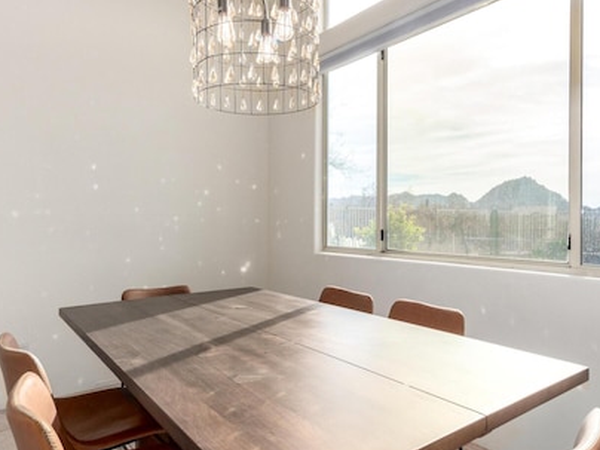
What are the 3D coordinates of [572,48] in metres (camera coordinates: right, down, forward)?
(1.33, -0.86, 2.09)

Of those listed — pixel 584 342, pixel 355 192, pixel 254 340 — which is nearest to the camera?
pixel 254 340

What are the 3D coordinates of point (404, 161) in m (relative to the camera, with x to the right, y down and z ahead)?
(0.74, -0.45, 3.08)

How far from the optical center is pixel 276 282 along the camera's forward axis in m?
4.18

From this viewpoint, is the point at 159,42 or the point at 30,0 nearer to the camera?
the point at 30,0

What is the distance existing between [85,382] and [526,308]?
3.02 m

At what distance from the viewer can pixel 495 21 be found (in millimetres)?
2450

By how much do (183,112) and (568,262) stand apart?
3015mm

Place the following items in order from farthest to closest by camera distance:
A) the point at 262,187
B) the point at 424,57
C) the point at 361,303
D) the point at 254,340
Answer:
the point at 262,187 → the point at 424,57 → the point at 361,303 → the point at 254,340

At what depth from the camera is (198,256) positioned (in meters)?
3.85

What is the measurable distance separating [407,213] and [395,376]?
1923 millimetres

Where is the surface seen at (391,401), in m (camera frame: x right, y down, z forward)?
(0.23, 0.44, 1.10)

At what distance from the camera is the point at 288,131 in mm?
4020

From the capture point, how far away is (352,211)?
353 centimetres

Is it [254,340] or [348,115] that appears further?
[348,115]

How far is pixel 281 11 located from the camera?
66.6 inches

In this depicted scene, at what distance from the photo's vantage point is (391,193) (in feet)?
10.5

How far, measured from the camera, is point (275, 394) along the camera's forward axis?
1161 millimetres

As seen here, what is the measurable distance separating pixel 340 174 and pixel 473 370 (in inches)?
98.8

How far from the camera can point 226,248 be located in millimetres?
4022

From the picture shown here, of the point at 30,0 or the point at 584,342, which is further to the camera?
the point at 30,0

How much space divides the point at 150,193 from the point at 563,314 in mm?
2945

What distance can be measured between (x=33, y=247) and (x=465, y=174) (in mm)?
2906
